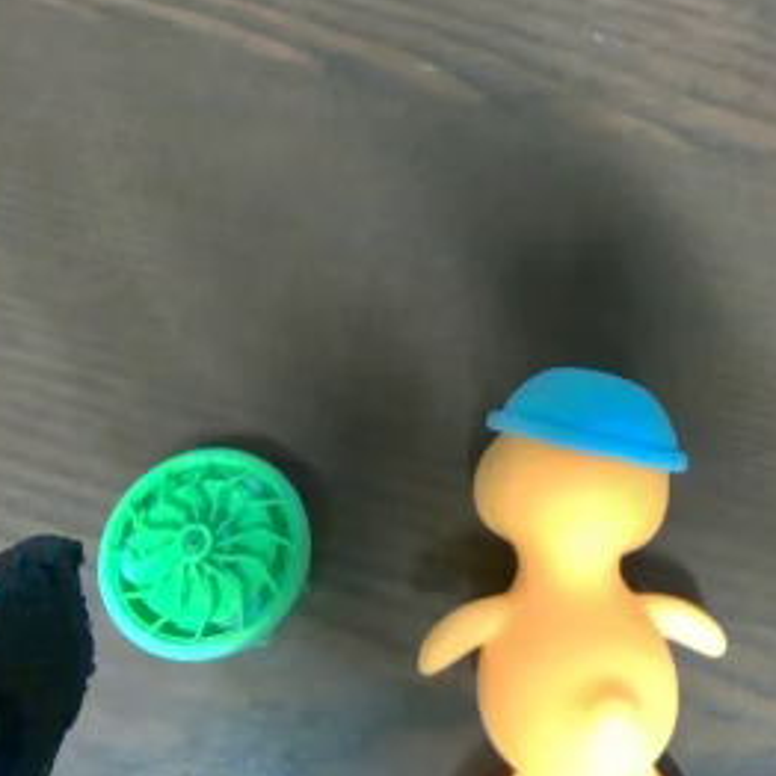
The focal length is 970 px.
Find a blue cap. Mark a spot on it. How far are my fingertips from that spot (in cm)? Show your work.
Where the fingertips would meet: at (523, 592), depth ≈ 9.5 cm
Blue cap: at (582, 410), depth ≈ 24.7 cm
Forward = object depth − fingertip depth = 24.7 − 9.5 = 15.2 cm
Right of the fingertips ≈ 1.3 cm
Down from the fingertips ≈ 0.7 cm
Total distance = √(forward² + right² + down²) = √(15.2² + 1.3² + 0.7²) = 15.3 cm
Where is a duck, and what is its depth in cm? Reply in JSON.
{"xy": [576, 676], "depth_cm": 21.9}
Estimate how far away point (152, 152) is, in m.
0.315
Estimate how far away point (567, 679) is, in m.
0.218
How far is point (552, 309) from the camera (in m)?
0.309
